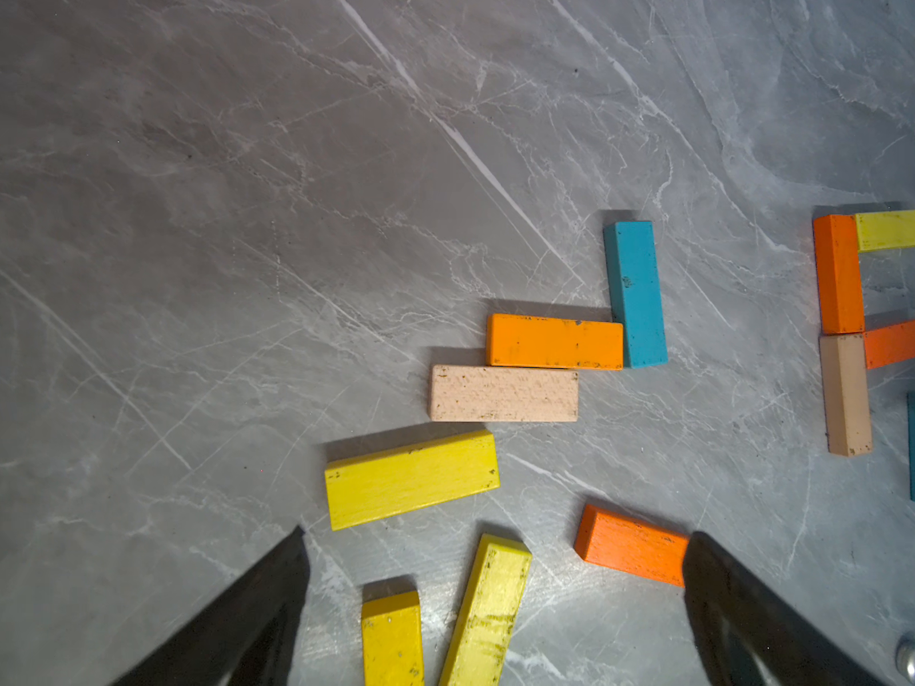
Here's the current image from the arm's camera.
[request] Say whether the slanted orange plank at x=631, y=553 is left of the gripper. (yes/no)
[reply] no
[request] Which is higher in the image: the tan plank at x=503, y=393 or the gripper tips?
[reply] the tan plank at x=503, y=393
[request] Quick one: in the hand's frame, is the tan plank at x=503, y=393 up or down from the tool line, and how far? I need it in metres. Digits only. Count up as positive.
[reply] -0.04
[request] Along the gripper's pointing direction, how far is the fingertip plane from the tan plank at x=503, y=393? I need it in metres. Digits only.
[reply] 0.12
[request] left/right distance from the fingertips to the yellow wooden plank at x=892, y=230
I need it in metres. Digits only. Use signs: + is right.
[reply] 0.34
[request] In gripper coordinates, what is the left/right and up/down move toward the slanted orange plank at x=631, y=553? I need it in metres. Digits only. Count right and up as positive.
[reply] (0.08, -0.13)
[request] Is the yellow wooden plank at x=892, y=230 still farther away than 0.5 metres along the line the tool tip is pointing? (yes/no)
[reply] no
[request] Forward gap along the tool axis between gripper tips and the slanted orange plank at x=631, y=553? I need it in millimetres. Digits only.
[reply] 93
